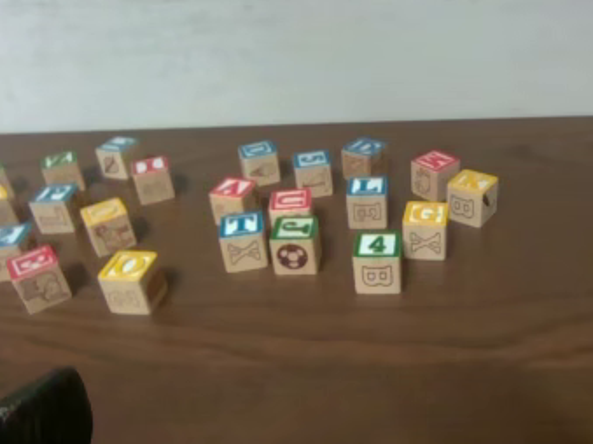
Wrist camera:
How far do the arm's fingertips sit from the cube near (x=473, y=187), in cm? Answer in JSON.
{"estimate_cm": 34.5}
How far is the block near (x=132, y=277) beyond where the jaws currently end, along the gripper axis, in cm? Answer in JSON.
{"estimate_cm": 23.4}
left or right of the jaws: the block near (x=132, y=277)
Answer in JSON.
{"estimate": "left"}
